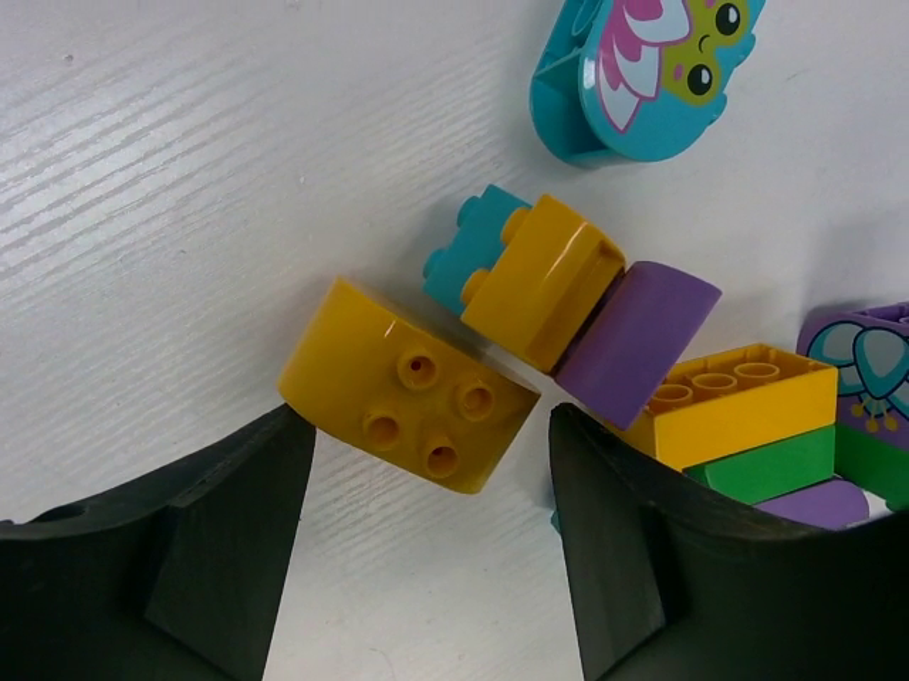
Operator: Sweeping the small green brick seen at (769, 471) away from the purple brick seen at (614, 369) means moving it which way in the image, right or left?
Robot: Right
Operator: In a nearest-first ordering of the small green brick seen at (769, 471) and the purple brick seen at (614, 369) by distance from the camera, would placing the purple brick seen at (614, 369) first be correct or wrong?
Robot: Correct
Operator: Moving a pointer leftward across the image, is the purple brick seen at (614, 369) reached after the small green brick seen at (769, 471)?
Robot: Yes
